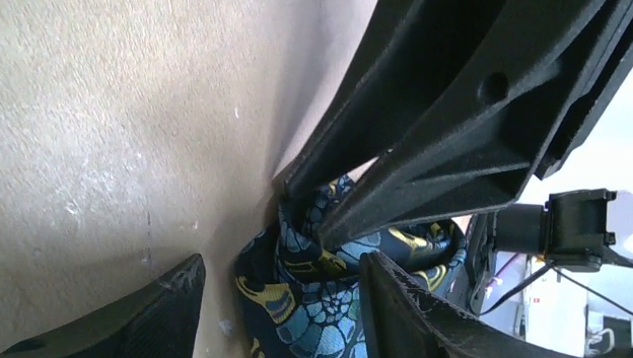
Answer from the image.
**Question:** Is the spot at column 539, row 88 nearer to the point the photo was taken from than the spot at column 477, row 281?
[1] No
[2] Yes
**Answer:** [2] Yes

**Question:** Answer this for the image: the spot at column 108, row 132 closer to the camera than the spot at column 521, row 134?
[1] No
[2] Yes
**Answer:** [2] Yes

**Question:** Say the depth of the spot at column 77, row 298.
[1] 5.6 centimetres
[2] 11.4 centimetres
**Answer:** [2] 11.4 centimetres

